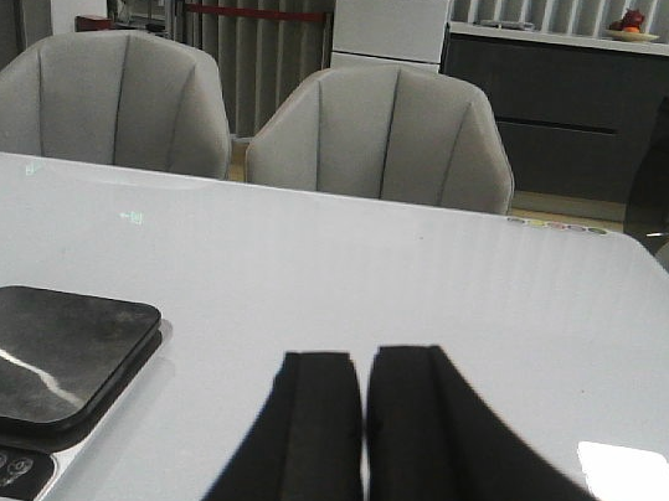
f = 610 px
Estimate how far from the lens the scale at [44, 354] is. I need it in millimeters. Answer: 403
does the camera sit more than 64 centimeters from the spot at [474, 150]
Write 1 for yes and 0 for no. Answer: 1
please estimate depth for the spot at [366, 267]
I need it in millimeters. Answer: 667
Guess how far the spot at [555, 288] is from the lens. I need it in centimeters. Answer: 66.3
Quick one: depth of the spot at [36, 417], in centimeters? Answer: 34.9
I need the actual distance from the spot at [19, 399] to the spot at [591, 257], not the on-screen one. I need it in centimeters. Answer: 64.3
